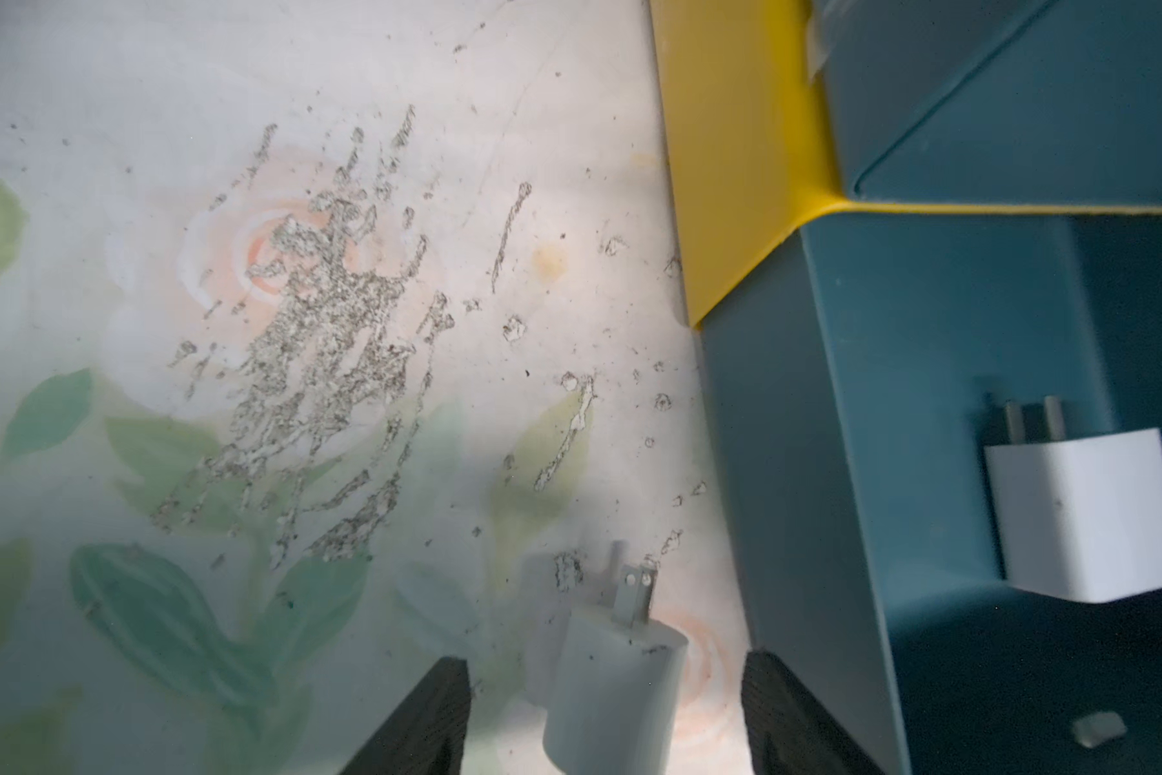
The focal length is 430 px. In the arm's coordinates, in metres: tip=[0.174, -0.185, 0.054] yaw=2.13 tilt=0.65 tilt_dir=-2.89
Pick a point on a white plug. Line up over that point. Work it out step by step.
White plug: pixel (1091, 539)
Spot straight below the gripper: (590, 624)
Error right in the image ≈ 0.164 m
Error up in the image ≈ 0.017 m
Image right, in the arm's axes = (cos(yaw), sin(yaw)) = (cos(2.13), sin(2.13)) = (-0.531, 0.848)
Image up, in the arm's axes = (-sin(yaw), cos(yaw)) = (-0.848, -0.531)
Move = error right × image right + error up × image up = 0.164 × (-0.531, 0.848) + 0.017 × (-0.848, -0.531) = (-0.102, 0.130) m
Goal = tip + move = (0.174, -0.185) + (-0.102, 0.130) = (0.072, -0.055) m
Length of the move = √((-0.102)² + 0.130²) = 0.165 m
Lined up to begin with (within 0.02 m)? 0.165 ≥ 0.02, so no
